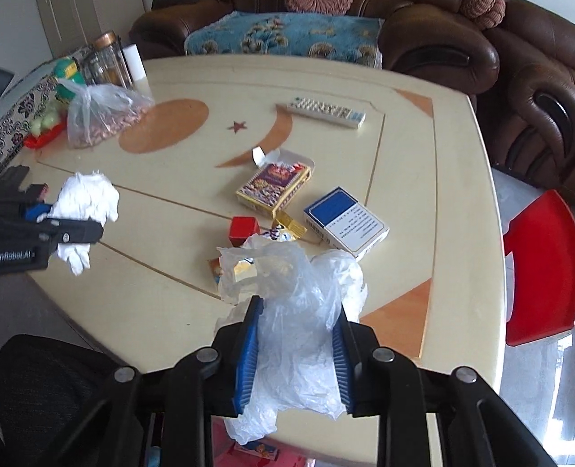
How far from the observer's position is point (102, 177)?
0.584 ft

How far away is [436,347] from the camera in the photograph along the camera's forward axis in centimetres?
24.6

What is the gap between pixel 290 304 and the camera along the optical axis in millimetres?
102

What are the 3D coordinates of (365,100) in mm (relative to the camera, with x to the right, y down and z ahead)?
(161, -278, 511)

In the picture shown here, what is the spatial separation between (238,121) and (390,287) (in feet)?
1.275

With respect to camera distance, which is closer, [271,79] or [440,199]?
[440,199]

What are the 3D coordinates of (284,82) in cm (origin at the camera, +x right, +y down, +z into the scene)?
(-1.0, -34.8, 56.9)

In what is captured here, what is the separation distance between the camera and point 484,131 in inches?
40.08

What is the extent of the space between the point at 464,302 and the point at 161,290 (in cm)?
36.0

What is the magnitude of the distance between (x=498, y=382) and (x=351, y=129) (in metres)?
0.445

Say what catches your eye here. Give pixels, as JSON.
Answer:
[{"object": "clear crumpled plastic bag", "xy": [298, 322]}, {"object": "red stool", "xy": [546, 264]}]

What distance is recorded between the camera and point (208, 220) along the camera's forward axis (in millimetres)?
354

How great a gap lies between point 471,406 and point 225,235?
0.319 m

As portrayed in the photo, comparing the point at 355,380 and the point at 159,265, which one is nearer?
the point at 355,380

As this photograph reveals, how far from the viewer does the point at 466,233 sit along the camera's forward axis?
1.056 feet

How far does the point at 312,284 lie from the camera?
0.343ft

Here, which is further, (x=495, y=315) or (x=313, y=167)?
(x=313, y=167)

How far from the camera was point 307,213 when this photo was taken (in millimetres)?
325
